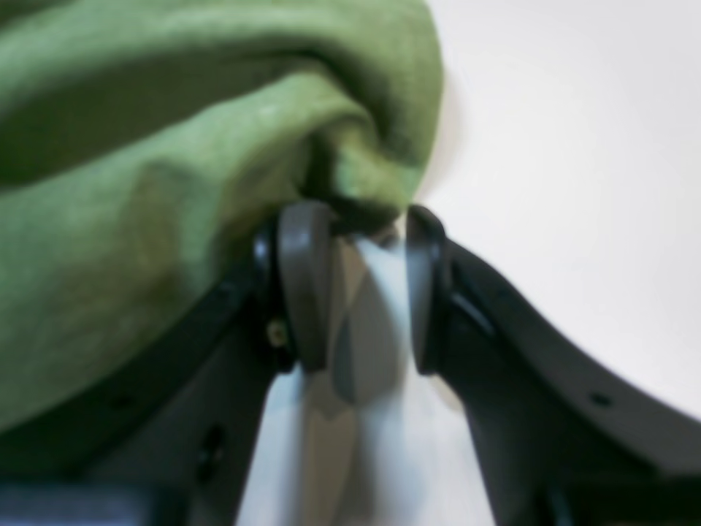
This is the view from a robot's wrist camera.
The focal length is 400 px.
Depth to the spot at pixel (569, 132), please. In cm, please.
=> ~12 cm
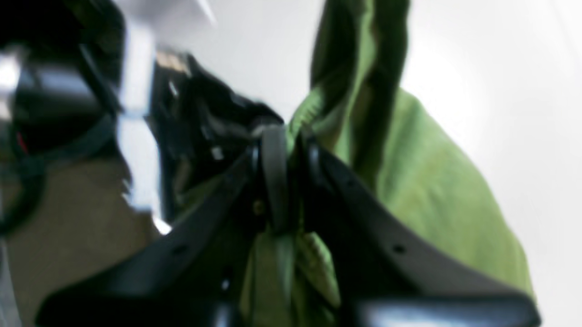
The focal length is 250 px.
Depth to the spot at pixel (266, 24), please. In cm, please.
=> ~24 cm
